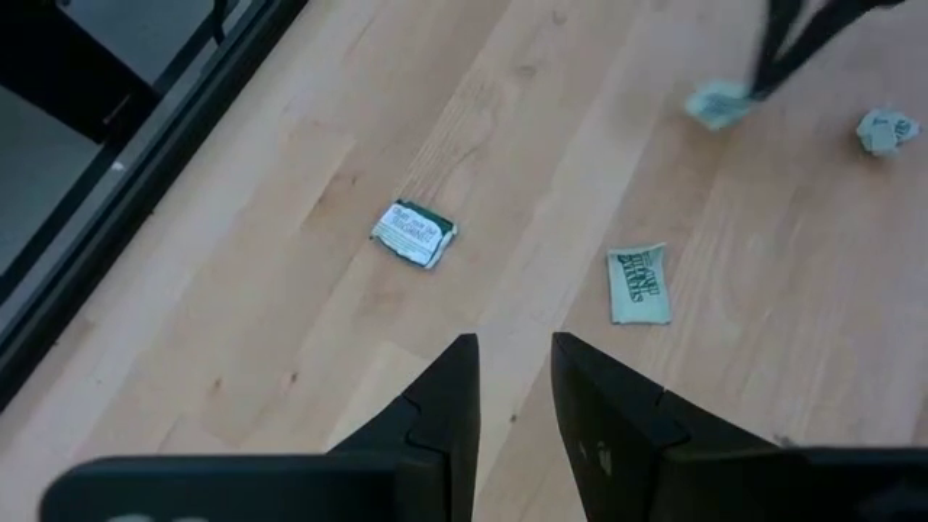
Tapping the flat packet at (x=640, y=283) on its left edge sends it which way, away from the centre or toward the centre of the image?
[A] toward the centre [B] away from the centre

[B]

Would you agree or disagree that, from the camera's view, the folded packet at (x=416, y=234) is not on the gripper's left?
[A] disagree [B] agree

[A]

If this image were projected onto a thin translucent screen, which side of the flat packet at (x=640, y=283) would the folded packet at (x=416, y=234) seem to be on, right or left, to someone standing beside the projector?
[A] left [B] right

[A]

